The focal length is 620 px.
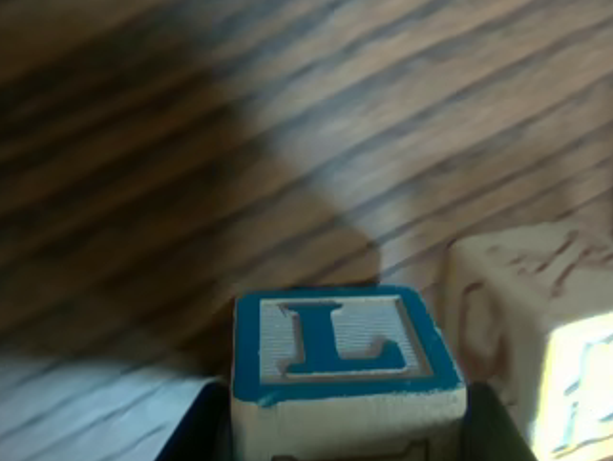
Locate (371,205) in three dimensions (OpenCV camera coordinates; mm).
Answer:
(11, -4, 105)

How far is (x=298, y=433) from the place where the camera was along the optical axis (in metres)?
0.080

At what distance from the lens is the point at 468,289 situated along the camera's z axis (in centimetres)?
10.8

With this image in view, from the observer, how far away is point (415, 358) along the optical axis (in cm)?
8.6

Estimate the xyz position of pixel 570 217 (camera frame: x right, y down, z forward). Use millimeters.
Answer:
(52, -3, 120)

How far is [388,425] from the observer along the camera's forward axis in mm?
80

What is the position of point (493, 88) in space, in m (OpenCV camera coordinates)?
(0.032, -0.024, 0.103)

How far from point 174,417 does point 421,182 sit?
2.31 inches

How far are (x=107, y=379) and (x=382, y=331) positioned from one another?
0.148ft

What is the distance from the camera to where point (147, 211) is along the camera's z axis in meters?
0.093

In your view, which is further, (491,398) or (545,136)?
(545,136)

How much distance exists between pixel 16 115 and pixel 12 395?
4.4cm

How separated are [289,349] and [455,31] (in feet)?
0.182

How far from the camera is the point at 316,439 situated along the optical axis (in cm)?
8.0

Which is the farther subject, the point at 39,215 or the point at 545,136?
the point at 545,136

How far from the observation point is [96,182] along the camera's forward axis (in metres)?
0.089

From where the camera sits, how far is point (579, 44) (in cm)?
10.5

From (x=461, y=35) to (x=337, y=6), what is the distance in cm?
2.2

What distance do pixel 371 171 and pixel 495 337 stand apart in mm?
34

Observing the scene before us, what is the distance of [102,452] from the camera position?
108 millimetres
